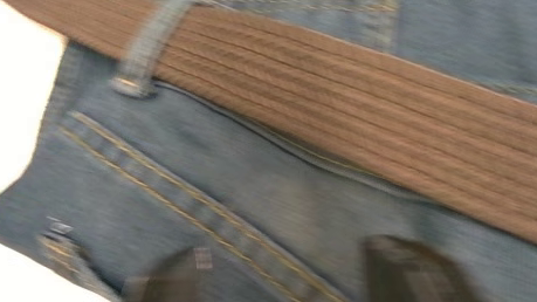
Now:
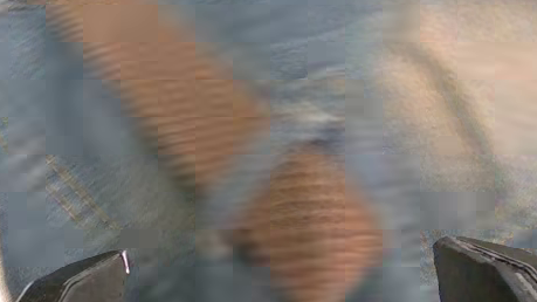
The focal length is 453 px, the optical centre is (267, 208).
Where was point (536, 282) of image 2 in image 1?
on the gripper
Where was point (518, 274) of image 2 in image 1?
on the gripper
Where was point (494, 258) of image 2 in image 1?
on the gripper
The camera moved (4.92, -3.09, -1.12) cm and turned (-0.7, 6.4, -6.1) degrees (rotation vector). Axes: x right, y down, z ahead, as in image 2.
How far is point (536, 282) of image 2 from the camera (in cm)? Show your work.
Match in image 1: it moves with the camera, so can't triangulate
Depth by eye ≈ 7.1 cm
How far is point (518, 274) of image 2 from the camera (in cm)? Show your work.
Match in image 1: it moves with the camera, so can't triangulate
Depth by eye ≈ 7.3 cm
